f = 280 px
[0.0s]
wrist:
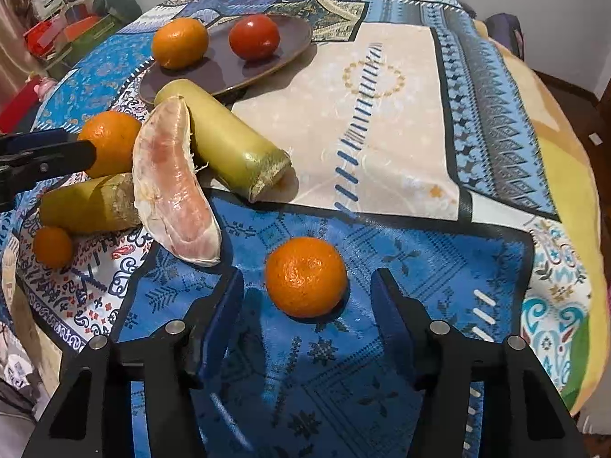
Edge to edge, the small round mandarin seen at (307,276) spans 3.6 cm.
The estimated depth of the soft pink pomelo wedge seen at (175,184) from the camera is 14.1 cm.
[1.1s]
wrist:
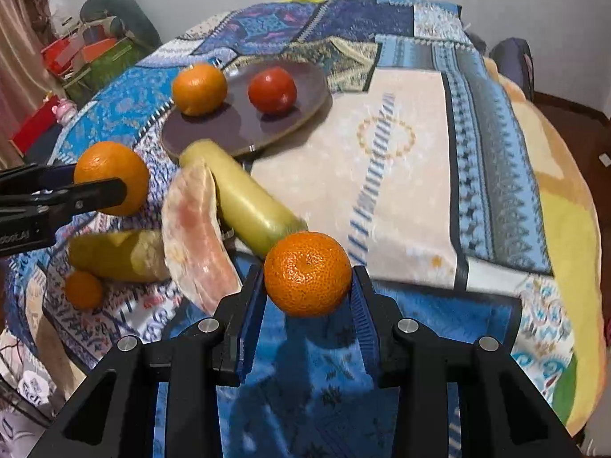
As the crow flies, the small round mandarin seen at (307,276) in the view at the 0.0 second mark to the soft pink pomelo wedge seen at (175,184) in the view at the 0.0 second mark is 8.8 cm.
